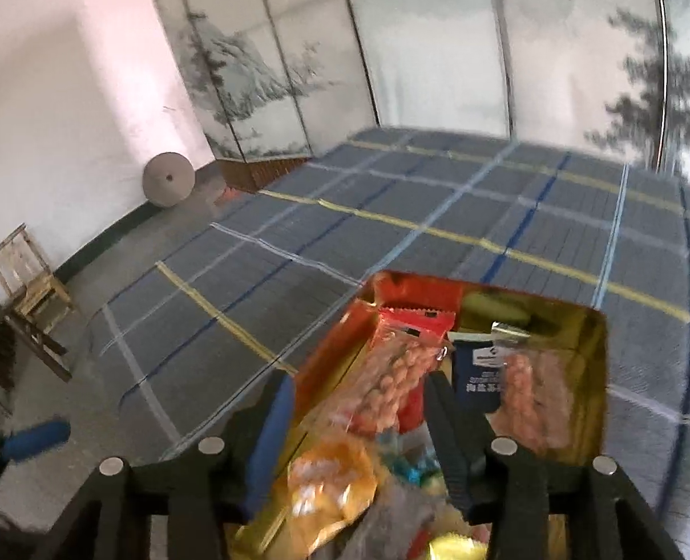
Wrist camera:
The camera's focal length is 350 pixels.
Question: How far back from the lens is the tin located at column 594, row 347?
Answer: Looks like 191 mm.

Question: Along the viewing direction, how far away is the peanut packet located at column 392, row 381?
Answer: Its depth is about 207 mm.

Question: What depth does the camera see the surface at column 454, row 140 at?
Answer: It's about 594 mm away.

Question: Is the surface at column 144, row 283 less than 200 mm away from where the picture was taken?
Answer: No.

